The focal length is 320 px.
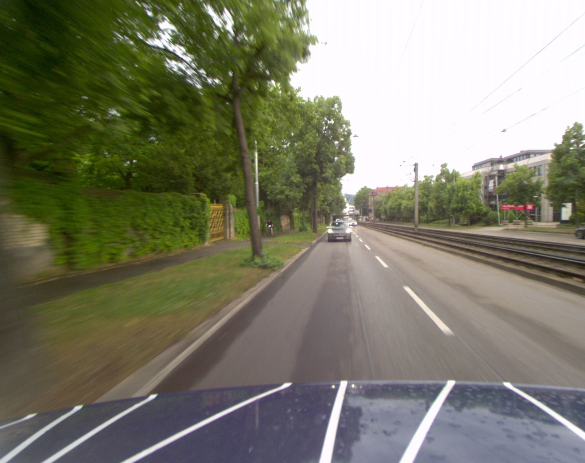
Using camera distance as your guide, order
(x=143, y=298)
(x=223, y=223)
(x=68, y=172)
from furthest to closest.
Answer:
(x=223, y=223) → (x=68, y=172) → (x=143, y=298)

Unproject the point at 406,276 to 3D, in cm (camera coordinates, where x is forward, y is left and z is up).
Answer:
(877, -332, -129)

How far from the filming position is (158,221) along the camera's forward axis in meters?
14.2

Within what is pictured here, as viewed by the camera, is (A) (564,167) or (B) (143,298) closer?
(B) (143,298)

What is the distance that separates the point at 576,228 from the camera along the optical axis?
100ft

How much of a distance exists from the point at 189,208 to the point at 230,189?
6.42m

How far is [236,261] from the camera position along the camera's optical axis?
457 inches

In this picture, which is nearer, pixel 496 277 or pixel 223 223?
pixel 496 277

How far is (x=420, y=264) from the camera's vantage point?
35.3 feet

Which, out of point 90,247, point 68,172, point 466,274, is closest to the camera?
point 466,274

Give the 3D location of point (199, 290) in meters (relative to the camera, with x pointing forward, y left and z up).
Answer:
(7.06, 1.84, -1.21)

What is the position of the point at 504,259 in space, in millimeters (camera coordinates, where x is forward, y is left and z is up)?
(11558, -8544, -1133)

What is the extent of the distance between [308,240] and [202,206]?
7.95 m

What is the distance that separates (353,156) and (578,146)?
2079 cm

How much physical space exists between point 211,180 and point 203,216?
4964 mm

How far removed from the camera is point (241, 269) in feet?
32.2

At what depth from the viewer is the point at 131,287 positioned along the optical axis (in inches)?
328

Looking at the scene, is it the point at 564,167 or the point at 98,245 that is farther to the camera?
the point at 564,167

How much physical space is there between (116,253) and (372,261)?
8.95 meters

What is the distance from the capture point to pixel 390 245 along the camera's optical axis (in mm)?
18624

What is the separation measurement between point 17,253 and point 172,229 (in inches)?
265

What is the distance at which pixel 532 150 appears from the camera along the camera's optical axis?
54864 millimetres

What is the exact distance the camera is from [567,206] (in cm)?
2690
